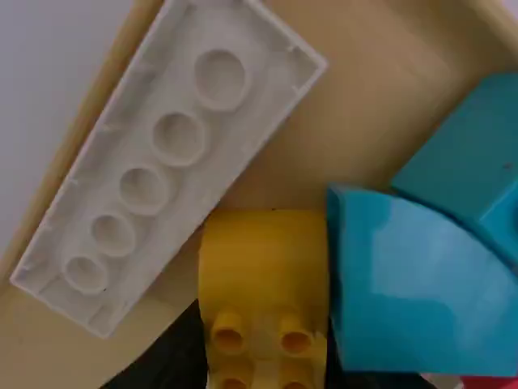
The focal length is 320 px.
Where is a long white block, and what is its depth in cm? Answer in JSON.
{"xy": [167, 104], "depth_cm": 6.6}
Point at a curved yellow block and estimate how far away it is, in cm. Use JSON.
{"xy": [264, 259], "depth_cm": 7.1}
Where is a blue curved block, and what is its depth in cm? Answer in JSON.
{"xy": [413, 299], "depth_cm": 5.6}
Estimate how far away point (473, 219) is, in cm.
5.3
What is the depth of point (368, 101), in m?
0.073
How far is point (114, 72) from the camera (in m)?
0.070
